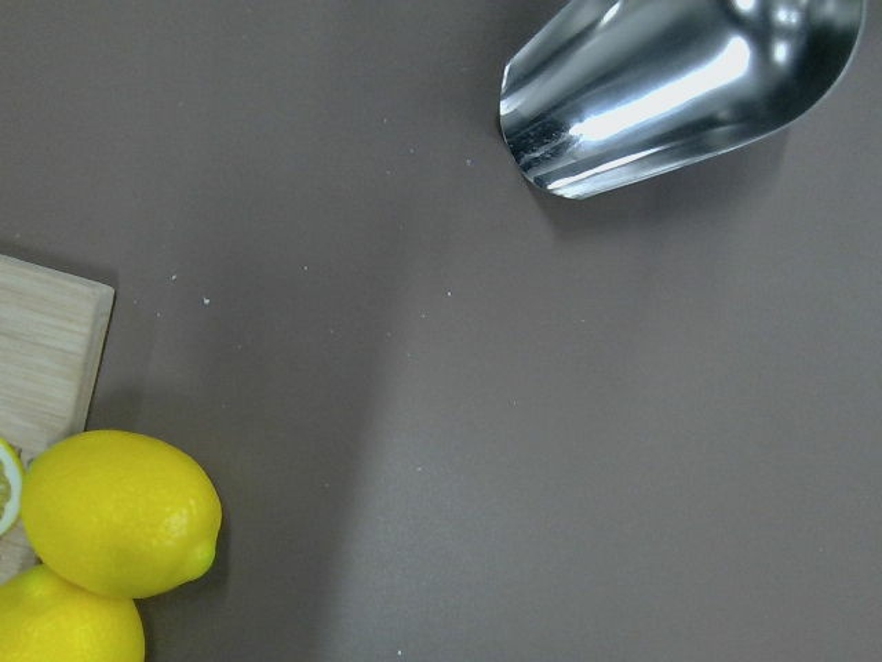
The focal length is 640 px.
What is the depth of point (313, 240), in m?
0.310
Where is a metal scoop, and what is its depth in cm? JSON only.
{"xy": [675, 90], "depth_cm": 27.5}
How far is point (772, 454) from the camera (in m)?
0.306
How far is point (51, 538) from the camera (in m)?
0.266
